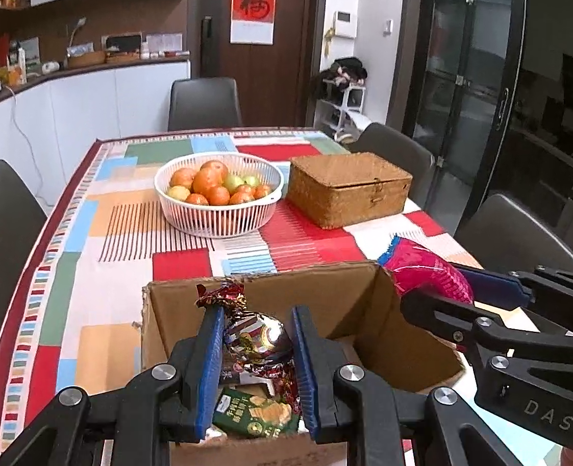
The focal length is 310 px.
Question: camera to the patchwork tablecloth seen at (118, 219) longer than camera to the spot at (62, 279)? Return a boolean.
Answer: True

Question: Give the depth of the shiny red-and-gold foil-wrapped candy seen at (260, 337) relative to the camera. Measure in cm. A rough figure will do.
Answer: 11 cm.

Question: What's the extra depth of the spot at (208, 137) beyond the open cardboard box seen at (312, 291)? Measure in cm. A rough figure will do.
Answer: 75 cm.

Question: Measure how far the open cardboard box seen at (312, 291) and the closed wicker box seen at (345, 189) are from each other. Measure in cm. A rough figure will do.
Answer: 33 cm.

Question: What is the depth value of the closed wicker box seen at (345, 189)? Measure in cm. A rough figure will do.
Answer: 58 cm.

